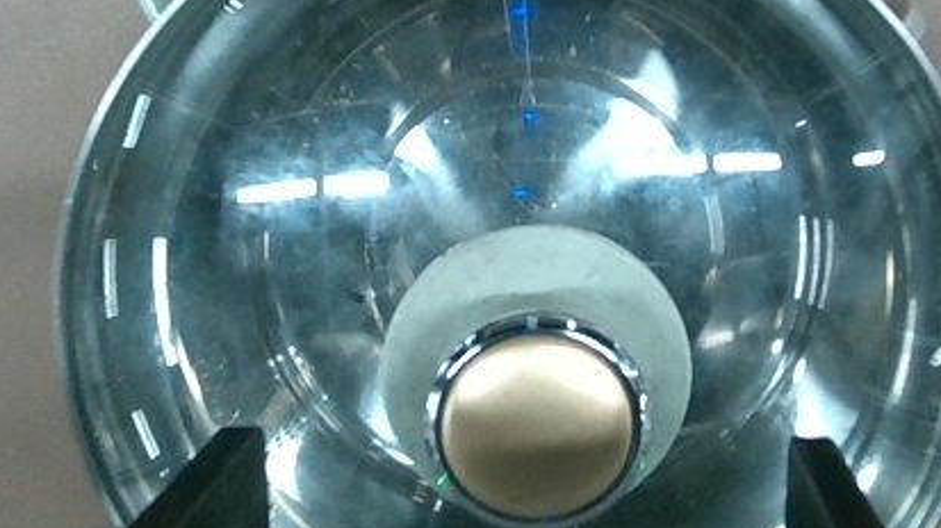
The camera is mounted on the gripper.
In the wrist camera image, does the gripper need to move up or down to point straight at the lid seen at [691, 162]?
up
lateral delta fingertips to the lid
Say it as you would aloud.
right: forty millimetres
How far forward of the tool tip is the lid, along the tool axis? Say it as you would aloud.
eighty-two millimetres
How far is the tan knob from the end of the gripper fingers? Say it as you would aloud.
thirteen millimetres
